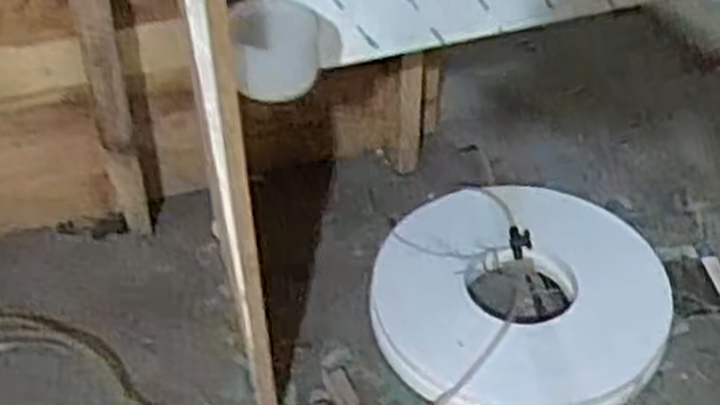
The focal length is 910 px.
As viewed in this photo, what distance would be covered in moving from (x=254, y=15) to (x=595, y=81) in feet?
3.664

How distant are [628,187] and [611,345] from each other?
1.128 ft

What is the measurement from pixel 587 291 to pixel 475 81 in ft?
1.581

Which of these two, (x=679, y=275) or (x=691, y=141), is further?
(x=691, y=141)

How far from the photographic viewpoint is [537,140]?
1746 millimetres

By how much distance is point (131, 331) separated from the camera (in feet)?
4.217

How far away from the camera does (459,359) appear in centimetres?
124.0

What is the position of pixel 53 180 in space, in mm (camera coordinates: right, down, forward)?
(-455, -33, 1364)

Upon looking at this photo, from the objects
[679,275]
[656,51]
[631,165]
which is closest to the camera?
[679,275]

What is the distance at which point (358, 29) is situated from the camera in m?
1.035

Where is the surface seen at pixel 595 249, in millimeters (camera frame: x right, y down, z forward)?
(363, 73, 1394)

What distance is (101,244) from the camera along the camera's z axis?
1449 mm

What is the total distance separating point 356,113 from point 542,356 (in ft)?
1.765

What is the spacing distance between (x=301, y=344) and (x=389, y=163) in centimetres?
47.6

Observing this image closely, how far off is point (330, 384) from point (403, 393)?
0.328ft

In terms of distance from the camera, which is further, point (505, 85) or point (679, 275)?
point (505, 85)

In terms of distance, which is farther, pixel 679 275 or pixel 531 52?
pixel 531 52

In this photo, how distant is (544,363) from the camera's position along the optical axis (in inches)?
49.27

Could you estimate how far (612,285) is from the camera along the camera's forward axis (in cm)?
135.3

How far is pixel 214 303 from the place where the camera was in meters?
1.339

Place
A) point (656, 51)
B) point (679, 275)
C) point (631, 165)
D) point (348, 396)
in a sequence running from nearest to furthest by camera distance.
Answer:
point (348, 396) < point (679, 275) < point (631, 165) < point (656, 51)

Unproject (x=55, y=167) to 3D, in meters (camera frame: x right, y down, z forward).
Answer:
(-0.452, -0.052, 1.359)

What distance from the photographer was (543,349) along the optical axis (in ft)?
4.135
